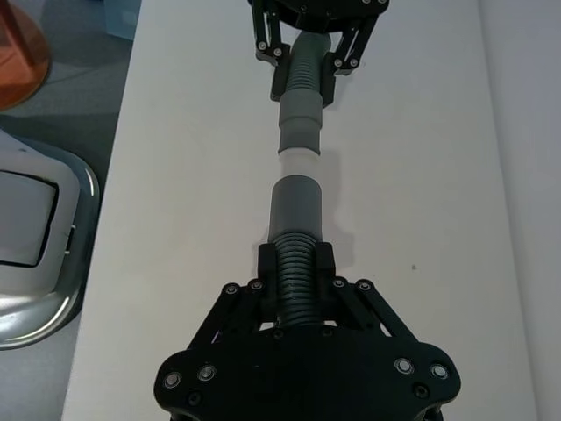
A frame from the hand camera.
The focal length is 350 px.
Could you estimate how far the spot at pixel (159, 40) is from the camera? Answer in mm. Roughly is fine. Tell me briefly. Looks like 363 millimetres.
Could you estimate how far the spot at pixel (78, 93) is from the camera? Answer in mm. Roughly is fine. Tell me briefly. Looks like 1190 millimetres.
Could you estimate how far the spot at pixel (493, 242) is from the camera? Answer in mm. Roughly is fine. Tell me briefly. Looks like 394 millimetres.
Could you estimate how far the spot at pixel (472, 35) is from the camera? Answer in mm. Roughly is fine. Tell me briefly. Looks like 466 millimetres.
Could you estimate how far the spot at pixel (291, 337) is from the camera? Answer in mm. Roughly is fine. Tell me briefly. Looks like 119 millimetres.
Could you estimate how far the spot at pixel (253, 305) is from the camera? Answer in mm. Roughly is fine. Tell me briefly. Looks like 144 millimetres.
